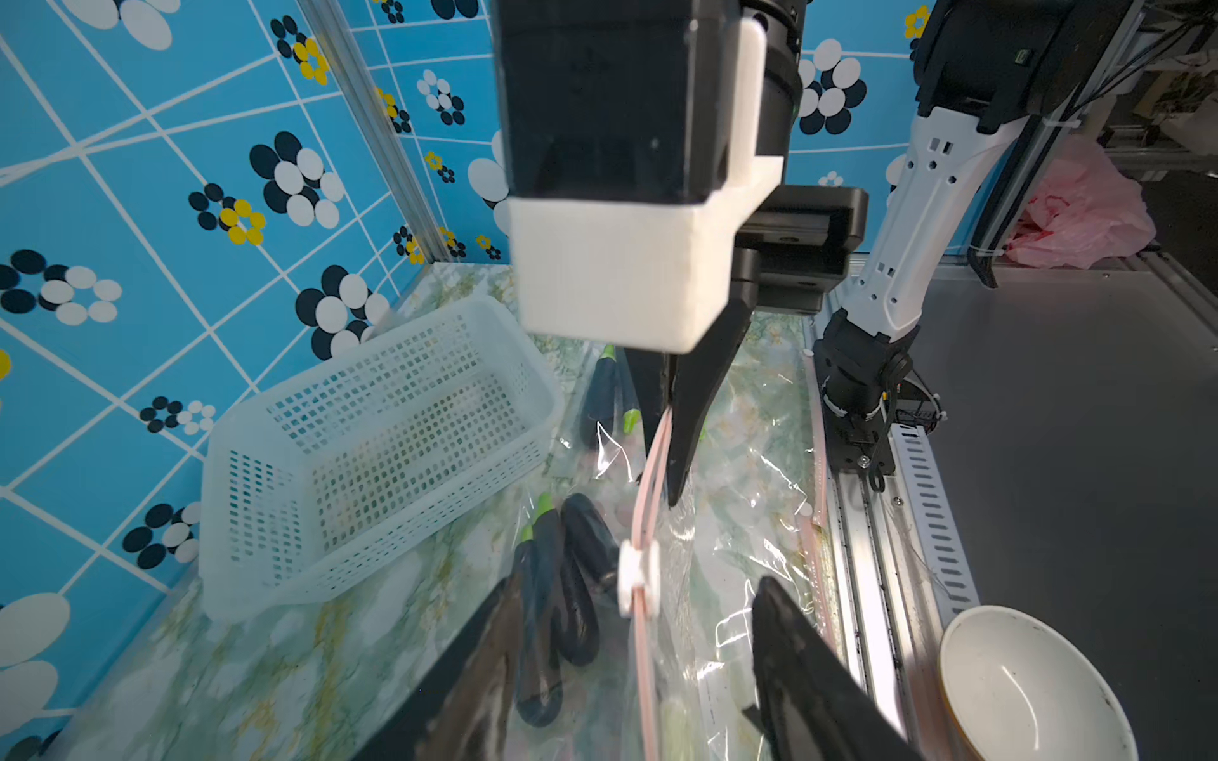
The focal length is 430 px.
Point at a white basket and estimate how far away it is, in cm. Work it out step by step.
Pixel: (357, 455)
Edge pixels: (317, 367), (407, 550)
Apparent span = √((407 - 317)² + (550 - 367)²) = 204 px
Actual span ≈ 25.2 cm
Depth = focal length × actual span / apparent span = 430 × 25.2 / 204 = 53.1 cm
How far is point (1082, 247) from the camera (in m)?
0.658
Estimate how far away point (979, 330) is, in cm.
62.6
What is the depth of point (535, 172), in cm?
6.3
